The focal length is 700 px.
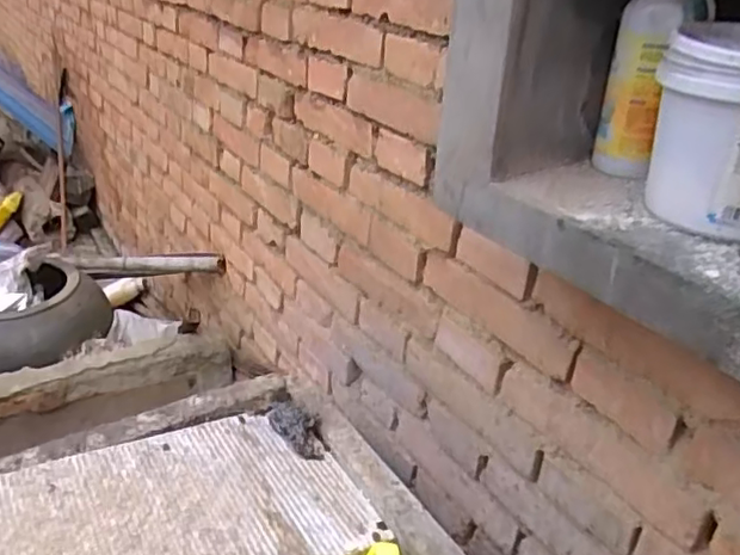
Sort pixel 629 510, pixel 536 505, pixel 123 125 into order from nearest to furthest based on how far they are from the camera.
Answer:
pixel 629 510 → pixel 536 505 → pixel 123 125

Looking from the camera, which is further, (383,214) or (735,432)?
(383,214)

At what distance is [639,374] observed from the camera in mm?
688

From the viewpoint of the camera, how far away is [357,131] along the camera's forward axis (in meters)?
0.986

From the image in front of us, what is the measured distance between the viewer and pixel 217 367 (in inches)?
57.89

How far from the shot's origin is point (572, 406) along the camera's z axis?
0.755m

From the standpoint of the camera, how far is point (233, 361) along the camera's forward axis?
150.7 centimetres

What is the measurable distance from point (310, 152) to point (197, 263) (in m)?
0.589

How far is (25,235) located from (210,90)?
1.529 meters

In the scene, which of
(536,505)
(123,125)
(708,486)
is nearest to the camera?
(708,486)

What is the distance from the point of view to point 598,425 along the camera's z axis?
735 mm

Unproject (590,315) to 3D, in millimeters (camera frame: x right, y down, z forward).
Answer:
(202, 35, 715)

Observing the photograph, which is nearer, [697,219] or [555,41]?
[697,219]

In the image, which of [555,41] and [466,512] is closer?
[555,41]

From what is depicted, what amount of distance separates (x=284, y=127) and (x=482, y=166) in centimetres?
62.9

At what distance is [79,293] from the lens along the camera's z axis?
1.694m

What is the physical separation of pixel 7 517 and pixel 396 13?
763 millimetres

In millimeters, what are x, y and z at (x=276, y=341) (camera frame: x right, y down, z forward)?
(-193, 126, 1371)

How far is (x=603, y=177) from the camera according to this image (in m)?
0.627

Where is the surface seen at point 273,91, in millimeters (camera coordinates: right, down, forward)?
(-170, -319, 1175)

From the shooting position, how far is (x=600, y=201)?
0.584 metres

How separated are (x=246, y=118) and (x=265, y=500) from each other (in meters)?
0.712

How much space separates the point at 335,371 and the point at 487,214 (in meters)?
0.615
